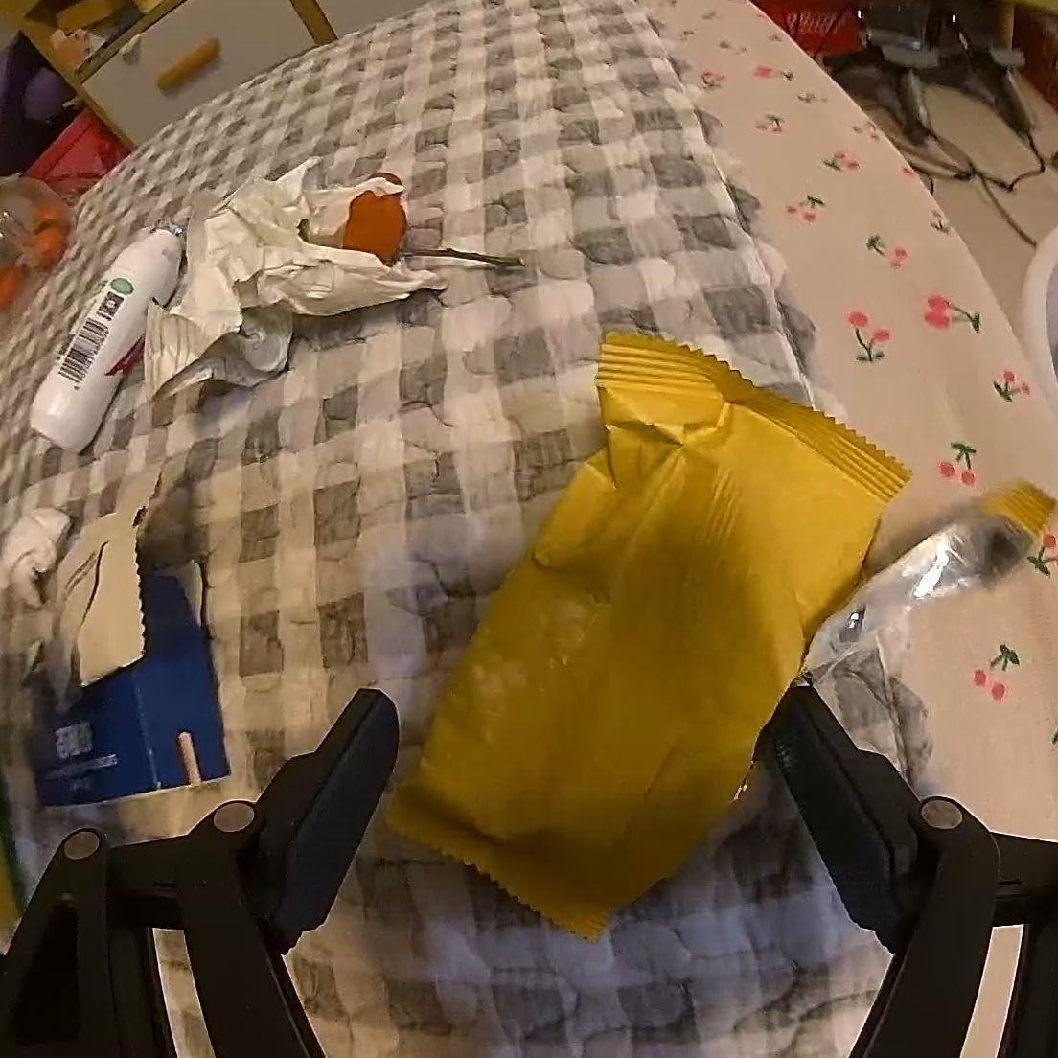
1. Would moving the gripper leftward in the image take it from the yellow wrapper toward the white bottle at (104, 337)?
yes
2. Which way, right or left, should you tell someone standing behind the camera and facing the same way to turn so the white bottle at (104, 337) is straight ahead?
left
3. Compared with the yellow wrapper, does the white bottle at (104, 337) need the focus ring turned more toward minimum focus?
no
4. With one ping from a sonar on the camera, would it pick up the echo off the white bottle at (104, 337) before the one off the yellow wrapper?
no
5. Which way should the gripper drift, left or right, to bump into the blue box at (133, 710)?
left
